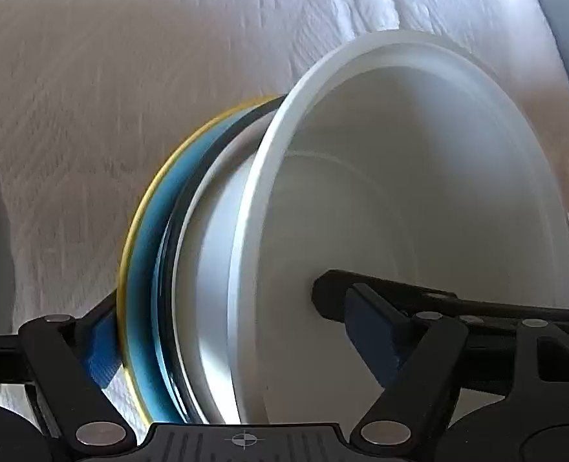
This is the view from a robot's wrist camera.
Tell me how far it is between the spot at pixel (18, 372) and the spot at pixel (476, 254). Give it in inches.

5.9 in.

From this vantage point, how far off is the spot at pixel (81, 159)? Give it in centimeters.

18.8 cm.

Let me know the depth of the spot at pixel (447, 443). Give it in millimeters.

60 mm.

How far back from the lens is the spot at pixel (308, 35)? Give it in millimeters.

261 mm.

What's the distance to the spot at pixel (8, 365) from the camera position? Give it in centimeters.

8.4 cm.

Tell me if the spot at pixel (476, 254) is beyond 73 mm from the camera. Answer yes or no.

Yes.

